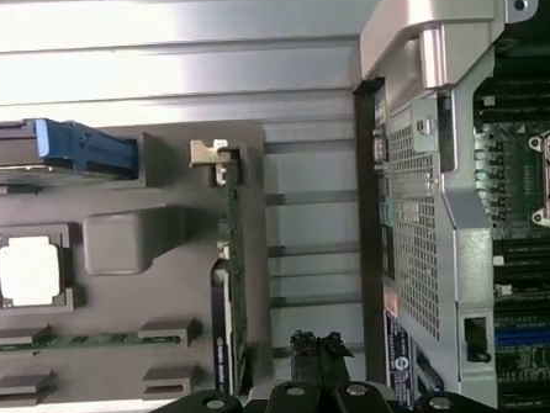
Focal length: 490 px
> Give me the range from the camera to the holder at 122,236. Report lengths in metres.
It's about 0.231 m away.
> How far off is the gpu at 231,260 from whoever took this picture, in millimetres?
That's 295 mm.
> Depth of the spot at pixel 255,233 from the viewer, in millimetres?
372 mm or so.
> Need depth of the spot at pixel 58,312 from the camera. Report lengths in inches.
14.3 in or so.
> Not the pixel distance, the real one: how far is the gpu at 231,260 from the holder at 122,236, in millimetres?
That's roughly 81 mm.
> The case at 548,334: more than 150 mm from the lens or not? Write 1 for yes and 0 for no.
1
